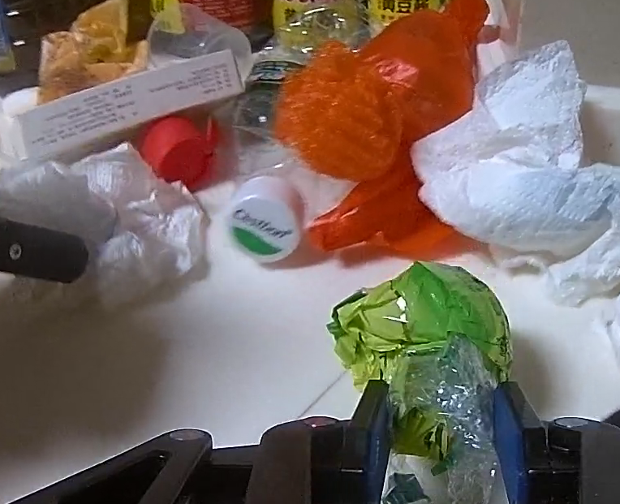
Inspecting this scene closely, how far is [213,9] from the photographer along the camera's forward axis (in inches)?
16.95

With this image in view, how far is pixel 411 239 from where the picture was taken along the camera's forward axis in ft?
0.841

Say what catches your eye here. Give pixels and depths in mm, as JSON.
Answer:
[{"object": "green wrapper", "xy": [423, 319], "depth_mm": 144}]

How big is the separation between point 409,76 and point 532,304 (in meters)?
0.116

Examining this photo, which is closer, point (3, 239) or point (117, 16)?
point (3, 239)

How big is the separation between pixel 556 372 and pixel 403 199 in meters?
0.092

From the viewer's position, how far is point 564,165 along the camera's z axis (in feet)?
0.715

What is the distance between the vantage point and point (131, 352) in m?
0.230

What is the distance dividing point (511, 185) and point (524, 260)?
0.115ft

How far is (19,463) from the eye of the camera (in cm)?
19.2

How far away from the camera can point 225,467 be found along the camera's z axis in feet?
0.287

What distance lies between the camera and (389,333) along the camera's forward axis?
0.146 meters

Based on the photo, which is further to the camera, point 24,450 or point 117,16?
point 117,16

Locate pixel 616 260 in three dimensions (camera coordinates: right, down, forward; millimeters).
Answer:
(118, 3, 219)

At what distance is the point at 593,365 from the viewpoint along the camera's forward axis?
0.206 m

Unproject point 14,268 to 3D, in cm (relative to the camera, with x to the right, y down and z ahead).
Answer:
(-9.7, 0.5, 18.5)

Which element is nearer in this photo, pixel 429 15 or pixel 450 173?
pixel 450 173

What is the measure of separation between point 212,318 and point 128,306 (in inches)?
1.50
